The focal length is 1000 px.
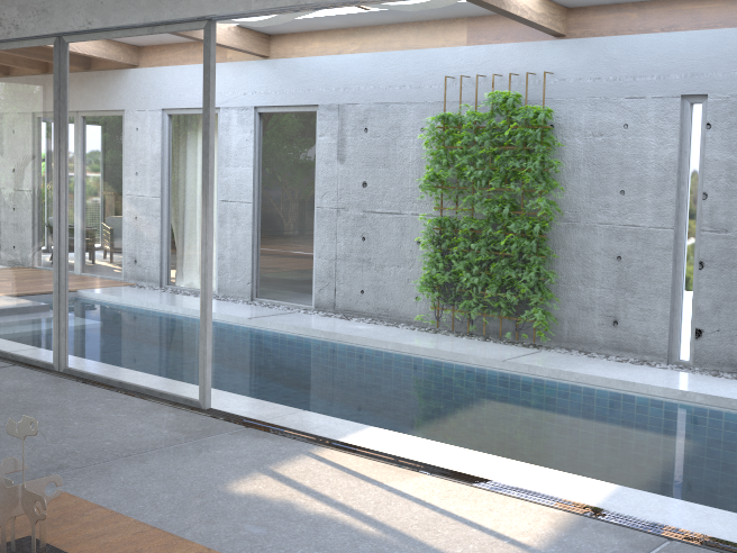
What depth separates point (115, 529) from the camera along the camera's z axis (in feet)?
12.5

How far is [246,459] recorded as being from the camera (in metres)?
5.98

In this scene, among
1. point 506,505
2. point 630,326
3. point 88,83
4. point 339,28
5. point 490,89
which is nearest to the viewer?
point 506,505

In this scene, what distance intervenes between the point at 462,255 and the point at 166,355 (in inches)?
156

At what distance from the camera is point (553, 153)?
9.71 m

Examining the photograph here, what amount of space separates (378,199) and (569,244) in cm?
250

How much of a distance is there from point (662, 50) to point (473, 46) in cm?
211

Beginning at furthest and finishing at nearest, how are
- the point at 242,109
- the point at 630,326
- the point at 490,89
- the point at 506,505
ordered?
the point at 242,109 → the point at 490,89 → the point at 630,326 → the point at 506,505

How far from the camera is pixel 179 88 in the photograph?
7.12m

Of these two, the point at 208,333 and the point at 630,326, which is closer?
the point at 208,333

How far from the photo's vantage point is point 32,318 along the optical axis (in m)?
8.55

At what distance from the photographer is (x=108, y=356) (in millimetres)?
7866

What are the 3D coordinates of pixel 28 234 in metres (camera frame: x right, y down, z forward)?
(-2.87, -0.36, 8.50)

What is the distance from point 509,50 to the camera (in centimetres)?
1009

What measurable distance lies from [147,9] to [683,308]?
17.7ft

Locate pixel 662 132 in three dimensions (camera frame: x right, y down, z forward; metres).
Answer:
(2.71, -1.33, 9.09)

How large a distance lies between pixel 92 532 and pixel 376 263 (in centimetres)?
780

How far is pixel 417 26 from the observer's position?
11.0 m

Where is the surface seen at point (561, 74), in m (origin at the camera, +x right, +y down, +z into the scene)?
(1.90, -1.99, 9.73)

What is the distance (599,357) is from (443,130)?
2.91m

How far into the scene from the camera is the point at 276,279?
1260 centimetres

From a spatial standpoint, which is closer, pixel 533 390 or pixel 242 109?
pixel 533 390

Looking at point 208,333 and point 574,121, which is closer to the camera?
point 208,333
